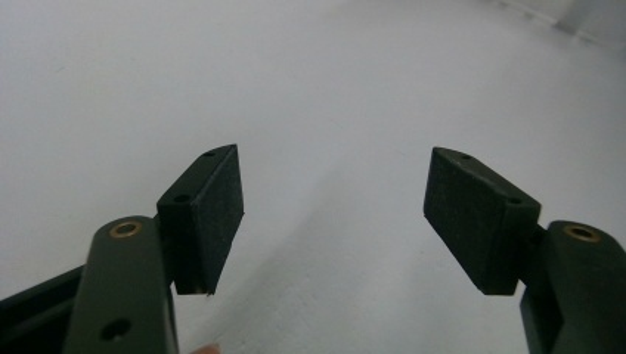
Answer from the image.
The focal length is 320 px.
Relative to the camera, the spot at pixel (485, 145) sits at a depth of 19.3 cm.
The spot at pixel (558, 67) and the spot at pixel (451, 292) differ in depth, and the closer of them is the spot at pixel (451, 292).
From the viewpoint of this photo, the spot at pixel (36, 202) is 14.8 cm away.
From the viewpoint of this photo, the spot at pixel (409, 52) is 24.4 cm away.
